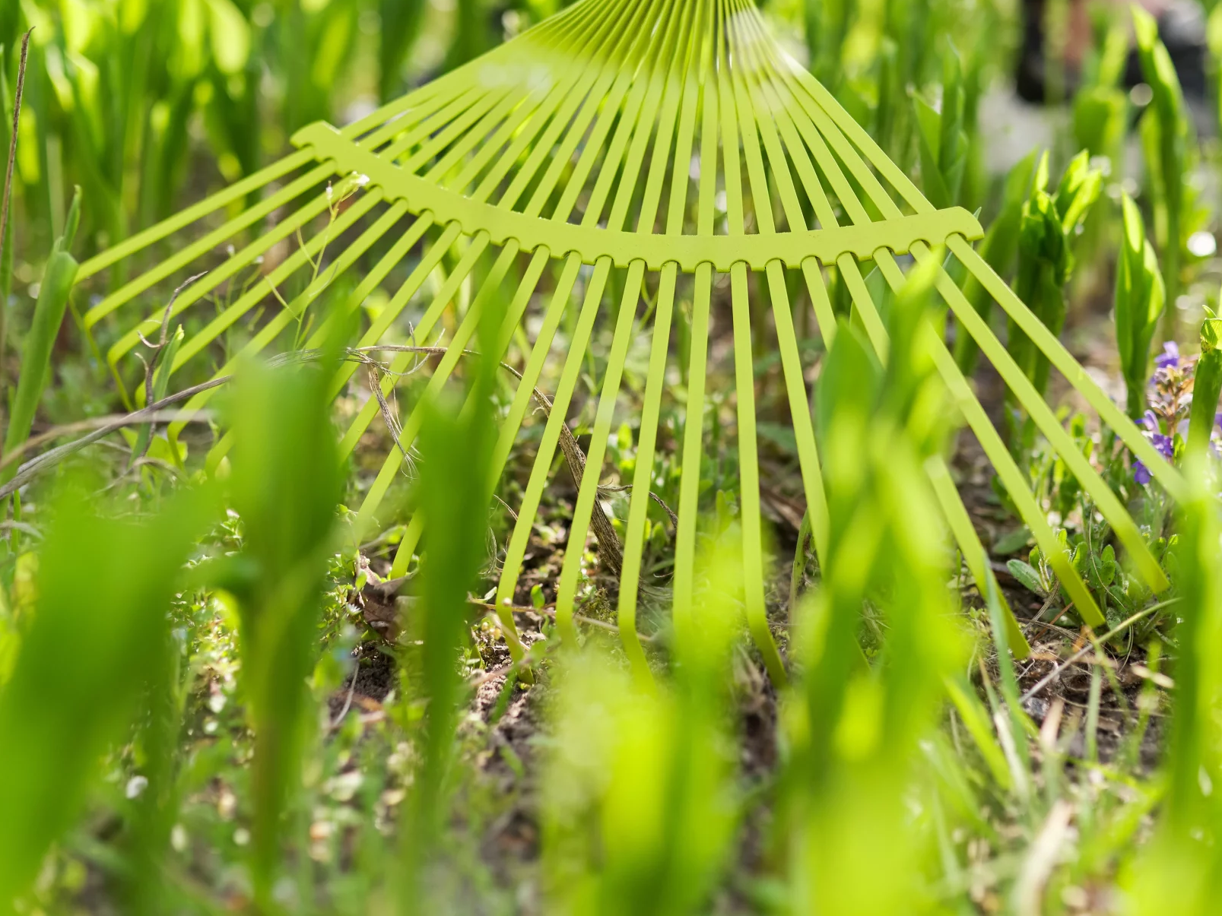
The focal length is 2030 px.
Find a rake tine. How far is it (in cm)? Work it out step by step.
Position in the image: (745, 400)
Endpoints: (727, 91), (774, 681)
Span in the image = √((774 − 727)² + (681 − 91)²) = 592 px
Actual span ≈ 19.8 cm
Distance = focal length × actual span / span in the image = 2030 × 19.8 / 592 = 67.9 cm
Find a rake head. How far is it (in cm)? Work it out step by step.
Position in the image: (611, 261)
Endpoints: (81, 268), (1171, 470)
Span in the image = √((1171 − 81)² + (470 − 268)²) = 1109 px
Actual span ≈ 44.3 cm
Distance = focal length × actual span / span in the image = 2030 × 44.3 / 1109 = 81.1 cm
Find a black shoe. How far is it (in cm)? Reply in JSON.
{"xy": [1196, 93], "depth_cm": 117.6}
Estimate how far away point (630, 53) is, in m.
0.842
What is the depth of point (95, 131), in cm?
88.2
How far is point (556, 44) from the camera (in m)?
0.858
